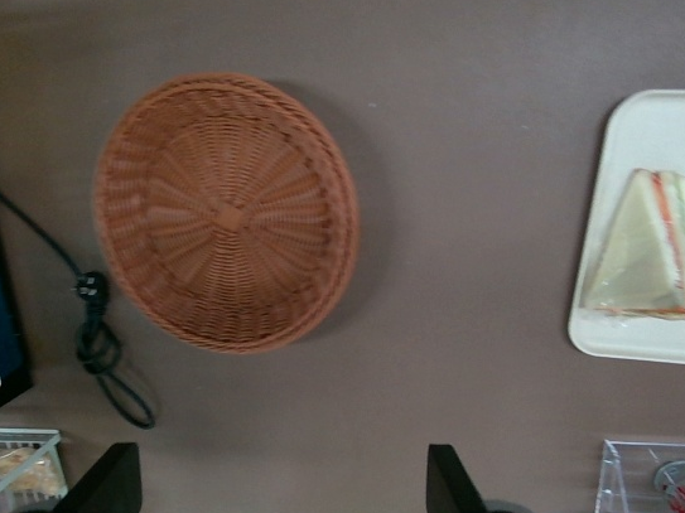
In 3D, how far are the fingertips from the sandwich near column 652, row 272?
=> 40.8 centimeters.
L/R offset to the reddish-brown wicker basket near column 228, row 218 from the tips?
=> Left by 9.2 centimeters.
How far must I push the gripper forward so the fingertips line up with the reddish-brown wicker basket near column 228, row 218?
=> 40.1 centimeters.
